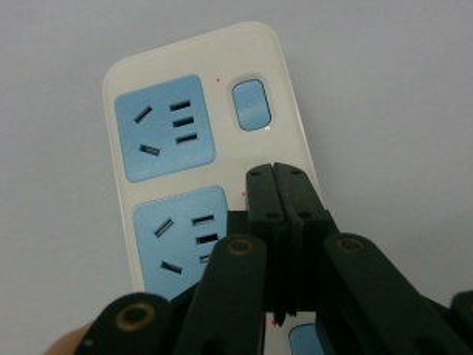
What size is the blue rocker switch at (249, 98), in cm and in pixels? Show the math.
Actual size ≈ 1.8 cm
Edge pixels: (245, 81), (257, 129)
Size in pixels = √((257 − 245)² + (129 − 81)²) = 49 px
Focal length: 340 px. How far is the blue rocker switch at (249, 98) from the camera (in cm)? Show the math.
Distance from the camera = focal length × actual size ÷ size in pixels = 340 × 1.8 ÷ 49 = 12.5 cm
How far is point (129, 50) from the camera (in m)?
0.163
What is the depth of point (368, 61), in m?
0.145
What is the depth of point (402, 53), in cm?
14.4
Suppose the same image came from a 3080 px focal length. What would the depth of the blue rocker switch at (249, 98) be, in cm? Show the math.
Distance from the camera = focal length × actual size ÷ size in pixels = 3080 × 1.8 ÷ 49 = 113.1 cm
